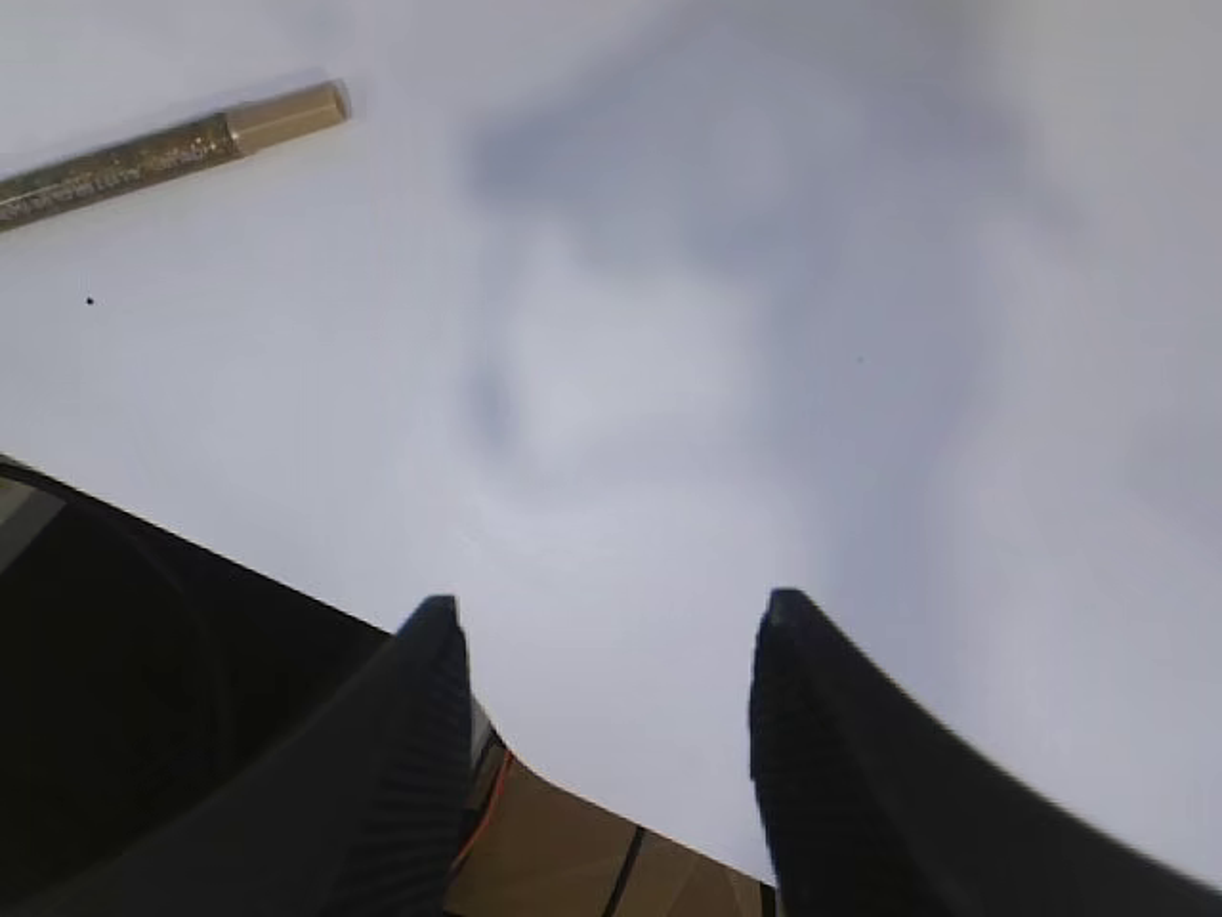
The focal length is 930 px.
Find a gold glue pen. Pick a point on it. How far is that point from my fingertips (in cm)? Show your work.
Where the fingertips would meet: pixel (604, 619), depth: about 12.1 cm
Gold glue pen: pixel (174, 151), depth: about 27.9 cm
Ahead = object depth - fingertip depth = 27.9 - 12.1 = 15.8 cm
Right of the fingertips: about -12.9 cm
Down from the fingertips: about -10.5 cm
Straight-line distance = sqrt(ahead^2 + right^2 + down^2) = sqrt(15.8^2 + (-12.9)^2 + (-10.5)^2) = 22.9 cm
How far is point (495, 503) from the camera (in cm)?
30.8
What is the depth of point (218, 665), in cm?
44.0
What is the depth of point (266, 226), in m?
0.294
